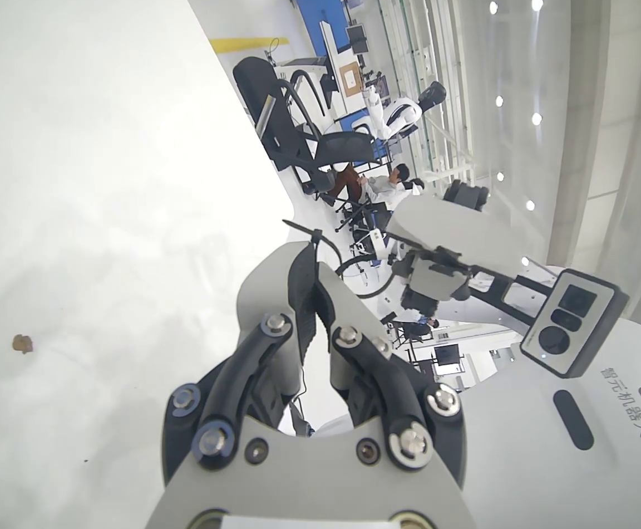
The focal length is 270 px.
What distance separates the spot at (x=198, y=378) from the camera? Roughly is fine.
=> ~0.30 meters.
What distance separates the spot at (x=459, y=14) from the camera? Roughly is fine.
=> ~4.38 meters.
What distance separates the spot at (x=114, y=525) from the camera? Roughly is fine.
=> ~0.18 meters.
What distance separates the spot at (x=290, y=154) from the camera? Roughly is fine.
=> ~1.24 meters.
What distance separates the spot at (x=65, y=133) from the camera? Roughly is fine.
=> ~0.22 meters.
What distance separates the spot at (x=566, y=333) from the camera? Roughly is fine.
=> ~0.16 meters.
